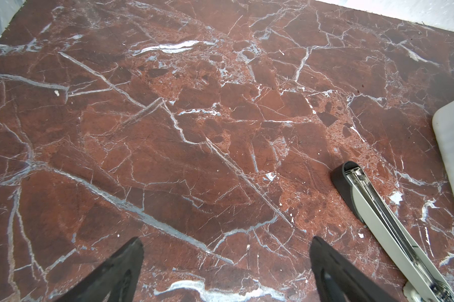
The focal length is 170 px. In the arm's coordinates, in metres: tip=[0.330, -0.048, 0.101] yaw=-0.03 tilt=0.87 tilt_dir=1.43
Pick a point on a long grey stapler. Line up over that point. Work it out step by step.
Long grey stapler: at (427, 287)
Where the gripper would land: (212, 238)
Error right in the picture ≈ 0.209 m
Error up in the picture ≈ -0.042 m
Picture right, in the arm's axes = (cos(yaw), sin(yaw)) = (cos(-0.03), sin(-0.03)) = (1.000, -0.030)
Picture up, in the arm's axes = (-sin(yaw), cos(yaw)) = (0.030, 1.000)
Move = error right × picture right + error up × picture up = 0.209 × (1.000, -0.030) + (-0.042) × (0.030, 1.000) = (0.208, -0.048) m
Goal = tip + move = (0.330, -0.048) + (0.208, -0.048) = (0.538, -0.096) m
Distance to move = √(0.208² + (-0.048)²) = 0.213 m
Lined up before the move (within 0.02 m)? 0.213 ≥ 0.02, so no
